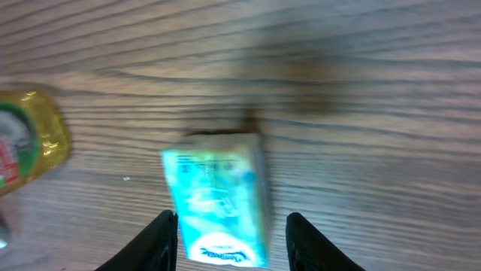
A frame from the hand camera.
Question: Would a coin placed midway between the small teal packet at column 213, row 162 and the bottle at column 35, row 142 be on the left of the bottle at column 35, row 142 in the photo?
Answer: No.

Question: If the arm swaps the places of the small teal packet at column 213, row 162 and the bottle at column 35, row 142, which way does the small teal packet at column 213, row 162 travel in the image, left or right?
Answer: Left.

